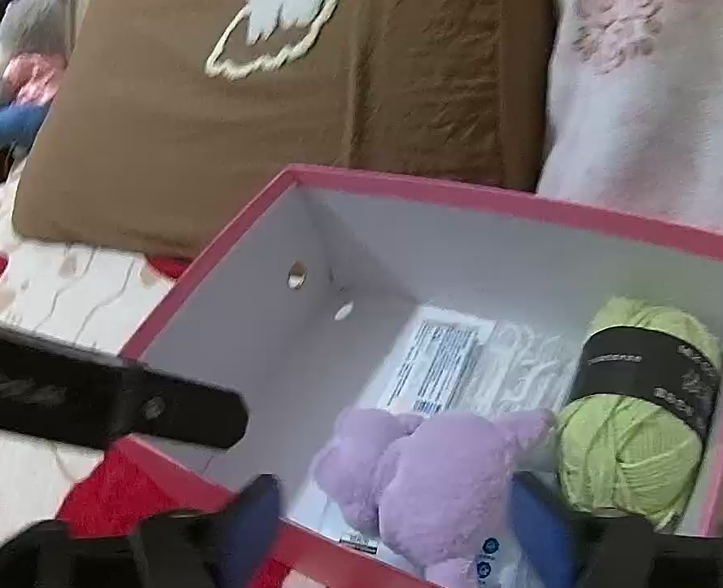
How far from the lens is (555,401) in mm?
312

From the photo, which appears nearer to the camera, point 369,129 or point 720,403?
point 720,403

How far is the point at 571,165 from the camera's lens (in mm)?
332

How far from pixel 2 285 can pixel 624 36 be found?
659 mm

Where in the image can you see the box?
(234, 283)

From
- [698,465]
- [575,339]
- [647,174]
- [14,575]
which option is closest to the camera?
[14,575]

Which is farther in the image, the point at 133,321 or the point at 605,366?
the point at 133,321

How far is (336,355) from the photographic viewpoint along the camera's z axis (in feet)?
1.348

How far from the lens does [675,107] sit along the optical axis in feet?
0.875

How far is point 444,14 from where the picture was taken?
13.59 inches

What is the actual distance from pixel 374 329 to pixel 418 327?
3.2 centimetres

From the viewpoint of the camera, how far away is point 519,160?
37.8 centimetres

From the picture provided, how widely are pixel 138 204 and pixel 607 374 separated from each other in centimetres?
43.8

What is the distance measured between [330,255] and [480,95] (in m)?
0.155

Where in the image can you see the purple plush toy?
(437, 479)

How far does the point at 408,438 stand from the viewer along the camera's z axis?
289 millimetres

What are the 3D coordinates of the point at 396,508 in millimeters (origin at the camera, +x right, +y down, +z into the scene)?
(15, 97, 264)

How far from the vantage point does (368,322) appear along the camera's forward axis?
16.73 inches

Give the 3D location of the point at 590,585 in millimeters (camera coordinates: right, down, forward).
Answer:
(30, 38, 69)
